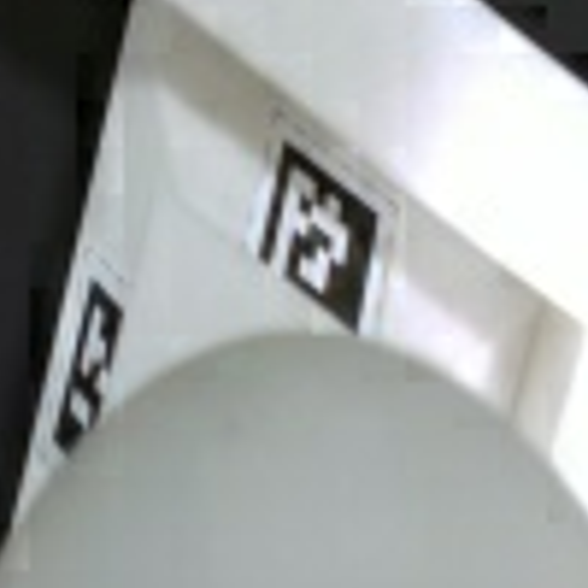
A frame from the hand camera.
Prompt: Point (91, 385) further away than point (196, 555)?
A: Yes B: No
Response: A

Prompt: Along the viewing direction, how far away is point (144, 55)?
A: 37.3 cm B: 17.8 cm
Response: B

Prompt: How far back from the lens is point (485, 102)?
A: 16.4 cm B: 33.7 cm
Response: A

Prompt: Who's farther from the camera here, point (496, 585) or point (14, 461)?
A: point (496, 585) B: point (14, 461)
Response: B

